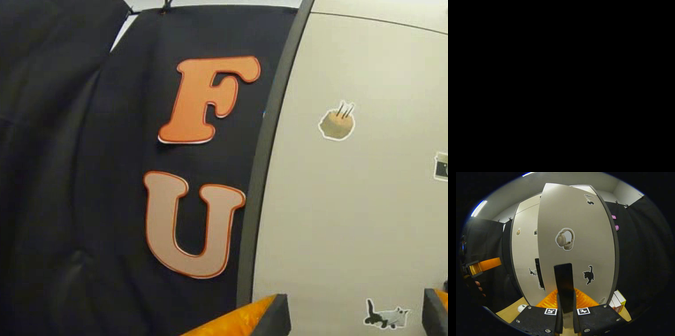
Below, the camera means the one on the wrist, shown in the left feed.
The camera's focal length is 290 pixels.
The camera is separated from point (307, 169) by 11.2 in.
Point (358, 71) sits 11.2 in from the camera.
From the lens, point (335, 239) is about 10.4 in away.
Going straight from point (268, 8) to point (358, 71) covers 30.5 in.
